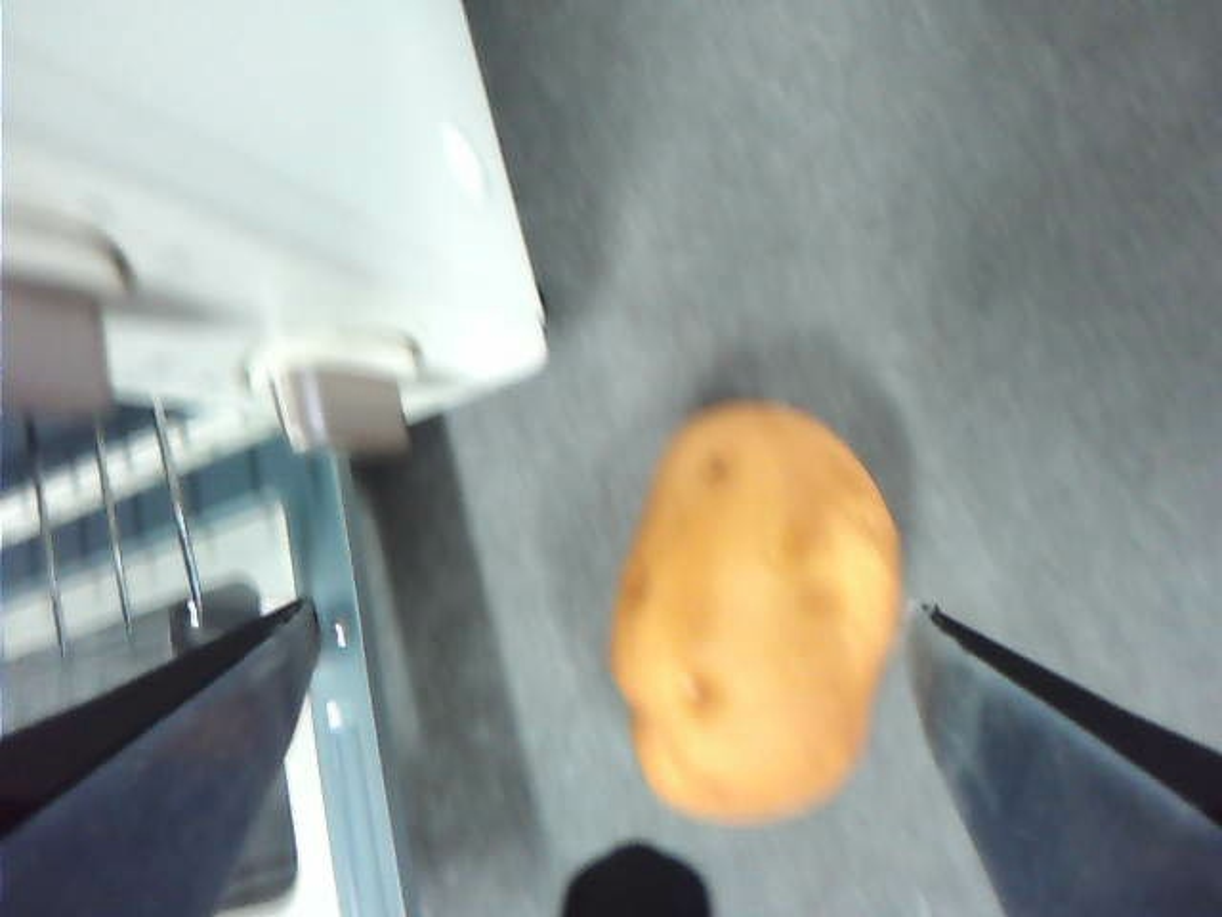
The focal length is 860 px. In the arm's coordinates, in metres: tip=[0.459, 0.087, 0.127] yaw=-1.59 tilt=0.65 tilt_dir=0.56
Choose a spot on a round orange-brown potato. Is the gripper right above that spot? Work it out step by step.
Round orange-brown potato: at (758, 602)
Spot straight below the gripper: (723, 617)
Offset right in the picture ≈ 0.008 m
Offset up in the picture ≈ 0.003 m
Picture right, in the arm's axes = (cos(yaw), sin(yaw)) = (cos(-1.59), sin(-1.59)) = (-0.019, -1.000)
Picture up, in the arm's axes = (-sin(yaw), cos(yaw)) = (1.000, -0.019)
Move = offset right × picture right + offset up × picture up = 0.008 × (-0.019, -1.000) + 0.003 × (1.000, -0.019) = (0.003, -0.008) m
Target = tip + move = (0.459, 0.087) + (0.003, -0.008) = (0.462, 0.079) m
Length of the move = √(0.003² + (-0.008)²) = 0.009 m
Lined up (within 0.02 m)? 0.009 < 0.02, so yes
